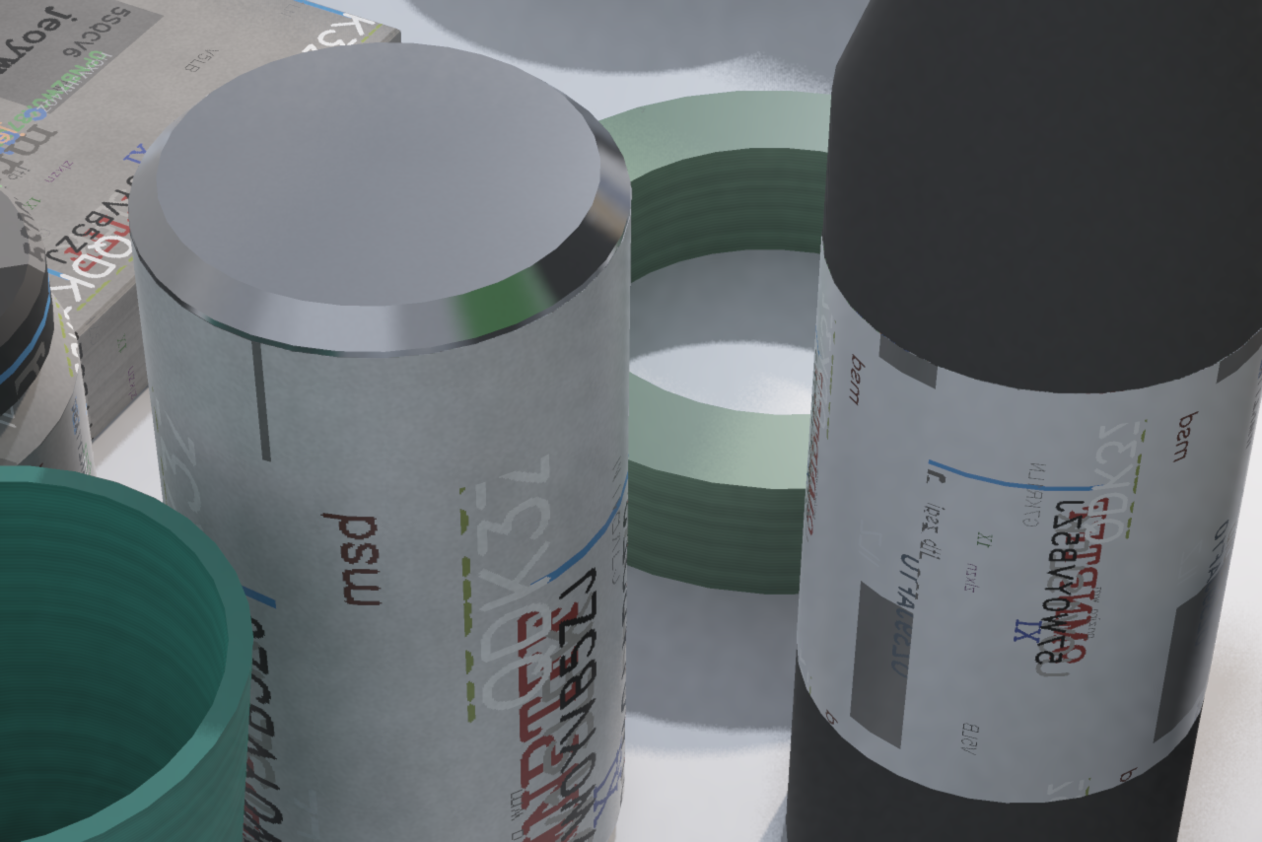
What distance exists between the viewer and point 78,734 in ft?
1.38

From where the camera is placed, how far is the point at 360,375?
0.38m

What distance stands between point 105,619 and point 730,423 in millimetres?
140

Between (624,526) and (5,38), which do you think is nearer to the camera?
(624,526)

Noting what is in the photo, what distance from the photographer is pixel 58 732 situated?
42.1cm

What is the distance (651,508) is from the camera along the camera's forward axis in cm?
51.1

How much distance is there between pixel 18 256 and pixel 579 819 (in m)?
0.12

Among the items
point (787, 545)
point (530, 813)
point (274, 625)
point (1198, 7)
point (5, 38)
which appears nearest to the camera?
point (1198, 7)

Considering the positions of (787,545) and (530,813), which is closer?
(530,813)

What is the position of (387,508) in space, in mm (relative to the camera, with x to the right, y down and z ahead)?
(-31, 11, 398)

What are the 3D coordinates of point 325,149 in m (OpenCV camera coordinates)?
(-0.040, -0.036, 0.406)

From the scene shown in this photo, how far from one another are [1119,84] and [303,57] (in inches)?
4.74

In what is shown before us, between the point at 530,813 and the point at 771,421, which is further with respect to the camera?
the point at 771,421

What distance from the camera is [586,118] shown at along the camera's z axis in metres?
0.41

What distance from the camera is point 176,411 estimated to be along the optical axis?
40.4 cm

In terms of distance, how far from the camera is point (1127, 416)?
38.4 centimetres

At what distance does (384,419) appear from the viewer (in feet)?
1.27

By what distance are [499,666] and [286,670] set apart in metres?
0.03

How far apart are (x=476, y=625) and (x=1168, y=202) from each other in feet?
0.37

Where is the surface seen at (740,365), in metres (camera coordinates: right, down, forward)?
(0.020, -0.010, 0.563)

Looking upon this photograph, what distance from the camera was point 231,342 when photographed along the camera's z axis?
0.39 metres

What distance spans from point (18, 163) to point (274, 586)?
0.18 m

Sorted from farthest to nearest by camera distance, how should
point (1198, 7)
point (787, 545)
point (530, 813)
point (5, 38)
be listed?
1. point (5, 38)
2. point (787, 545)
3. point (530, 813)
4. point (1198, 7)
